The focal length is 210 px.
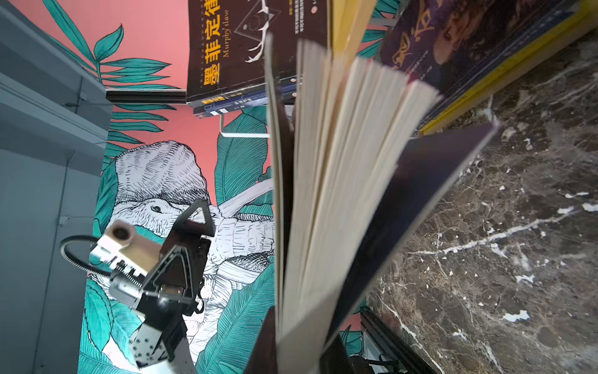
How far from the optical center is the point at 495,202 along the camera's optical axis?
0.258 m

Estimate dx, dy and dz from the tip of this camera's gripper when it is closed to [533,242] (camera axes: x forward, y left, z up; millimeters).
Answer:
(123, -247, 2)

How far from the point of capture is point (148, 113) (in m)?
0.796

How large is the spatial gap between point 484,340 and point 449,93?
297 mm

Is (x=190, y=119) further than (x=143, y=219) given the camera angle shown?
Yes

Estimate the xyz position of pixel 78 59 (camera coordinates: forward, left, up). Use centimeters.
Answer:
(65.5, 68.3, 38.9)

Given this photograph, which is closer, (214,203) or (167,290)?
(167,290)

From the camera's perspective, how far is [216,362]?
693mm

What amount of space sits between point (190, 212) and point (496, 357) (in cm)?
45.2

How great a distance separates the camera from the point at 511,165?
9.44 inches

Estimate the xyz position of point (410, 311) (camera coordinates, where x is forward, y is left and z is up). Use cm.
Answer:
(43.8, -23.9, -23.3)

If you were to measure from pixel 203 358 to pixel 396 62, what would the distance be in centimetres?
40.1

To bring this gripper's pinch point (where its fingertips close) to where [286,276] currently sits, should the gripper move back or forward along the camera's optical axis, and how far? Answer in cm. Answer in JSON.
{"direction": "back", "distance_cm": 2.7}

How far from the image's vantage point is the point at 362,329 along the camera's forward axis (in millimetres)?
709

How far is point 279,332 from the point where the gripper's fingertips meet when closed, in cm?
2.6

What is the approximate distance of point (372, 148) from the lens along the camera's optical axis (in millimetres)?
59

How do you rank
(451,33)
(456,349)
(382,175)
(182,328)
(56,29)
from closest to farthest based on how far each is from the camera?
(382,175) → (451,33) → (456,349) → (182,328) → (56,29)

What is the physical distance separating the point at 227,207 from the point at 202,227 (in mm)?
406

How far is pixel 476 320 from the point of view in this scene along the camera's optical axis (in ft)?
0.938

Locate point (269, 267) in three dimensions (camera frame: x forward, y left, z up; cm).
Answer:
(73.1, 9.1, -24.6)

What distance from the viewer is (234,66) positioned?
0.273m

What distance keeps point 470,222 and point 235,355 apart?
0.762 meters

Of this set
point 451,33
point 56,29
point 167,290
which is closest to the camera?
point 451,33

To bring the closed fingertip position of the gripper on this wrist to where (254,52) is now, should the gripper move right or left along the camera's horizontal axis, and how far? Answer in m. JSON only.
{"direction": "left", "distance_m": 0.053}

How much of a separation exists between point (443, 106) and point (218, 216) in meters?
0.695

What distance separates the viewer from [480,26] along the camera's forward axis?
0.198 metres

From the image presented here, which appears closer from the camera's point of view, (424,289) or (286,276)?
(286,276)
